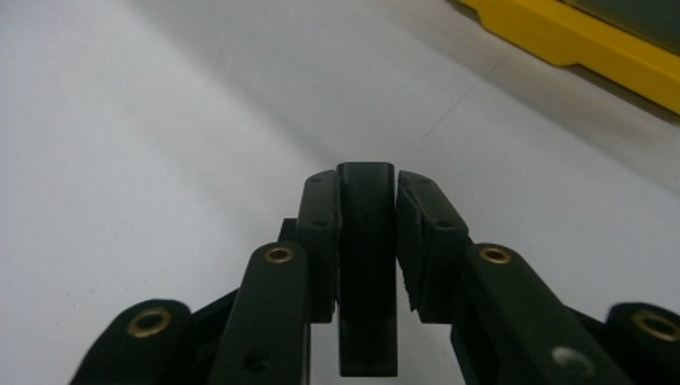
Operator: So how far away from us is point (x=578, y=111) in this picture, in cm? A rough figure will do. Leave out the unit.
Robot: 18
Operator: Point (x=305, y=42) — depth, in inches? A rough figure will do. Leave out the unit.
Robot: 8
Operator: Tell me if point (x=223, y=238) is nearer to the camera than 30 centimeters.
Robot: Yes
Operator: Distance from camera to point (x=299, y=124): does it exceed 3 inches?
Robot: Yes
